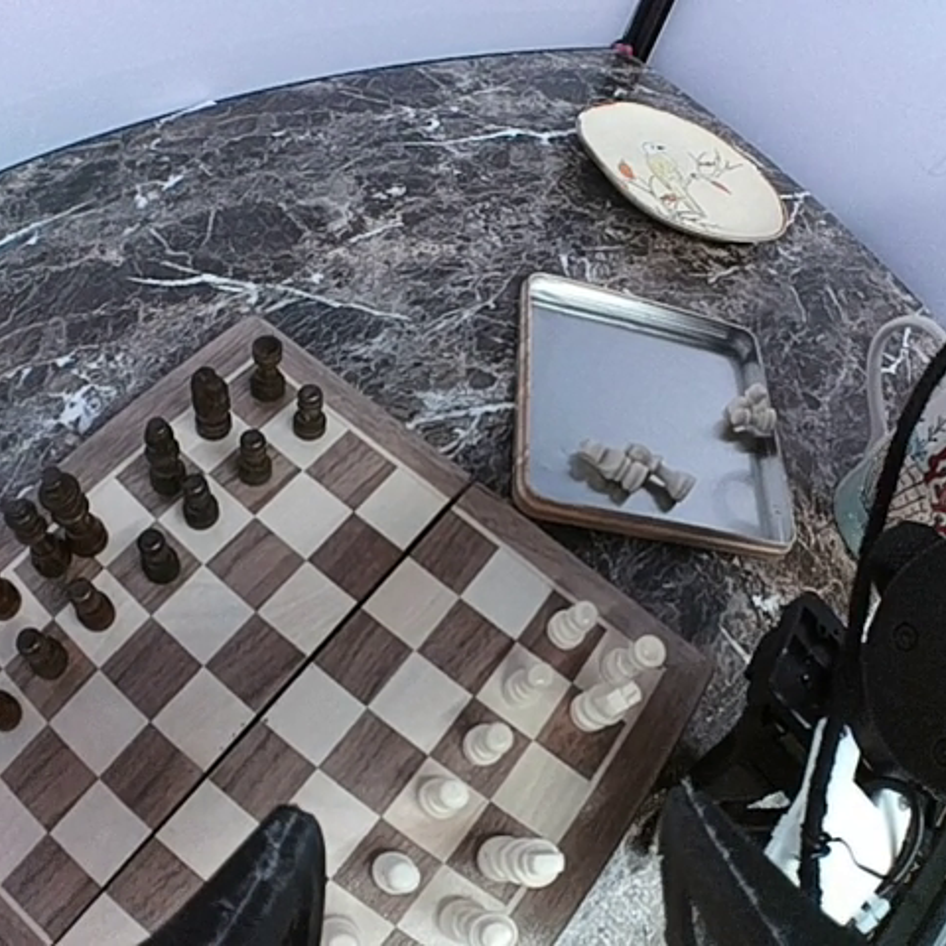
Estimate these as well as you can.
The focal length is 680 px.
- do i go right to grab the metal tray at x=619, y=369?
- Yes
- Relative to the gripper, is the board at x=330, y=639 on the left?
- Yes
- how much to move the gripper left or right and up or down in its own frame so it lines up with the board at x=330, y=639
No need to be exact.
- It's 2 inches left and 3 inches down.
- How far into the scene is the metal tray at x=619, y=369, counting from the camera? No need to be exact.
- That's 16 inches.
